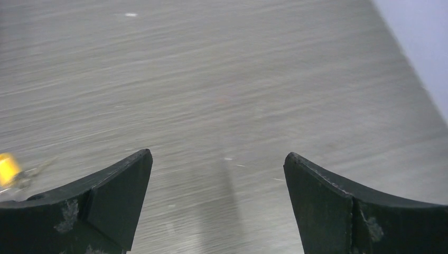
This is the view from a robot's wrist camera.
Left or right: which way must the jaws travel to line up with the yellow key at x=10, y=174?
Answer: left
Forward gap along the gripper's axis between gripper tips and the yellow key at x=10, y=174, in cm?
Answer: 5.6 centimeters
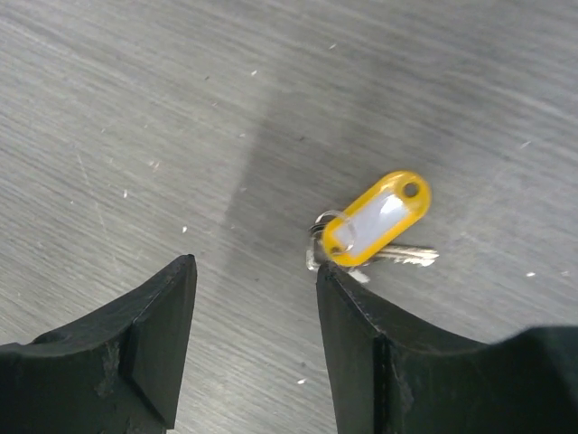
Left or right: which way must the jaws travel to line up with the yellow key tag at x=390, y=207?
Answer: right
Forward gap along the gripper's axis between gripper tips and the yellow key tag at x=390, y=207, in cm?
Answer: 2.3 centimeters
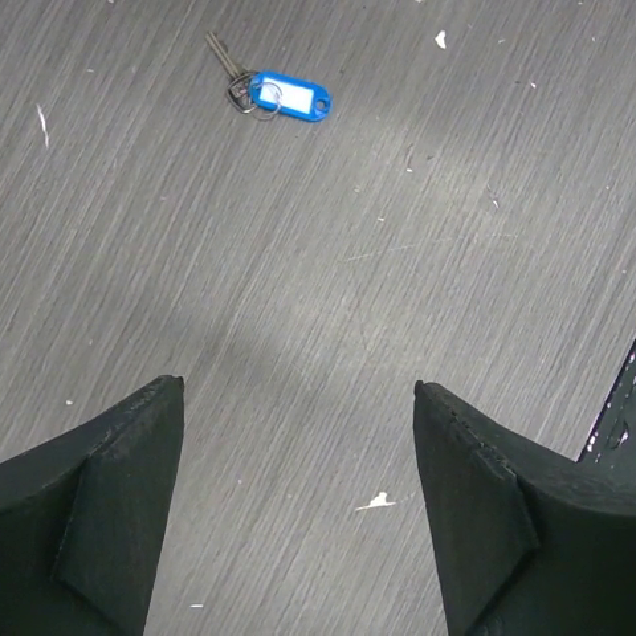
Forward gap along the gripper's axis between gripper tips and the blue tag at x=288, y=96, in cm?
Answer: 23.2 centimeters
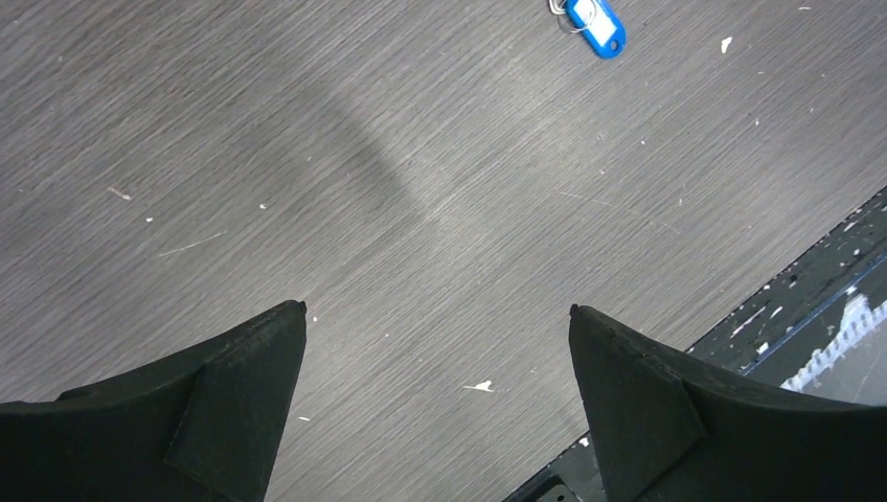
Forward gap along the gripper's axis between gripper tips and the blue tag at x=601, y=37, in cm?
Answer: 18.5 centimeters
